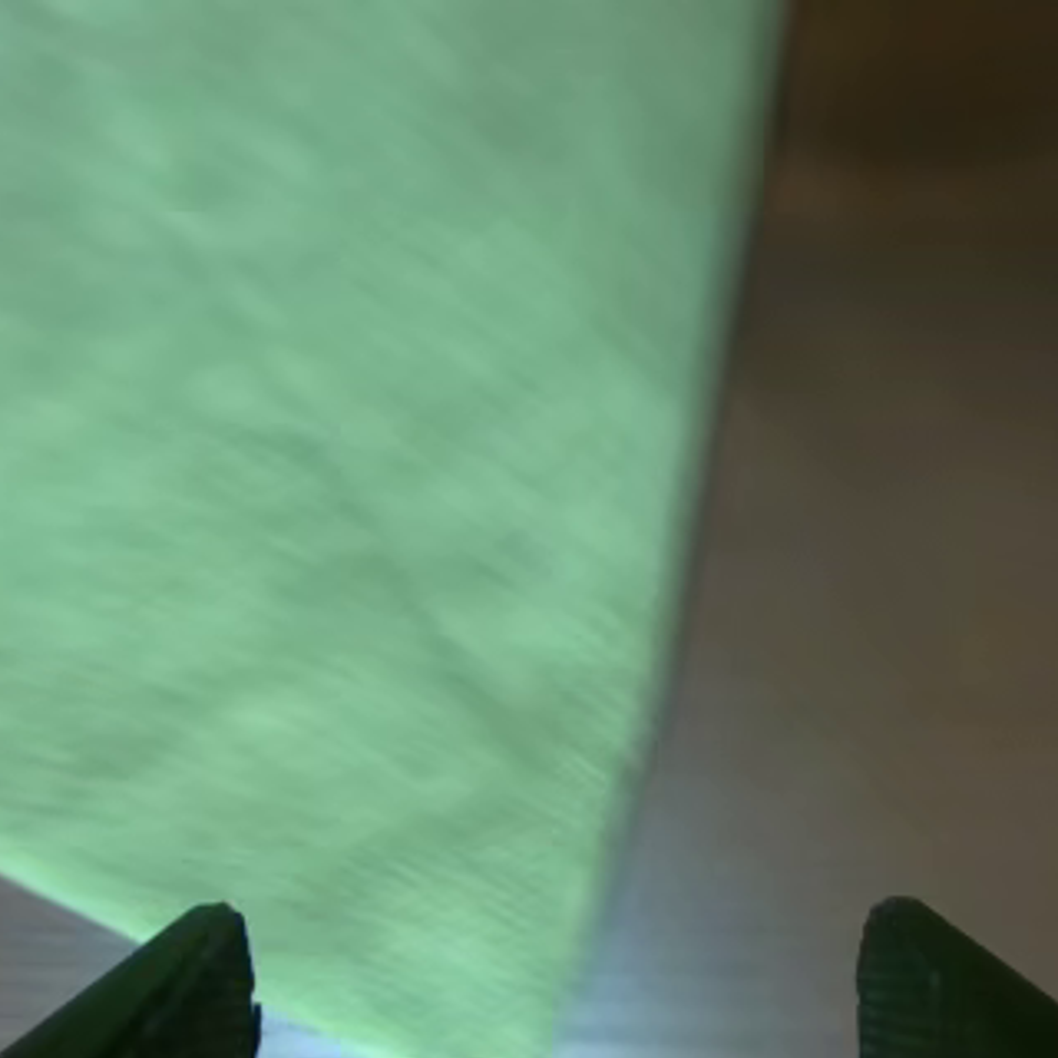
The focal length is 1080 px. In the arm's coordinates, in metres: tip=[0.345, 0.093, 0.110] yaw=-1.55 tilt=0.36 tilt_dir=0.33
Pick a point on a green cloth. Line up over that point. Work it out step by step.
Green cloth: at (203, 309)
Going straight down, the gripper lands at: (613, 711)
Offset right in the picture ≈ -0.081 m
Offset up in the picture ≈ 0.080 m
Picture right, in the arm's axes = (cos(yaw), sin(yaw)) = (cos(-1.55), sin(-1.55)) = (0.021, -1.000)
Picture up, in the arm's axes = (-sin(yaw), cos(yaw)) = (1.000, 0.021)
Move = offset right · picture right + offset up · picture up = -0.081 · (0.021, -1.000) + 0.080 · (1.000, 0.021) = (0.078, 0.083) m
Target = tip + move = (0.345, 0.093) + (0.078, 0.083) = (0.423, 0.176) m
Length of the move = √(0.078² + 0.083²) = 0.114 m
Lined up before moving (within 0.02 m)? 0.114 ≥ 0.02, so no
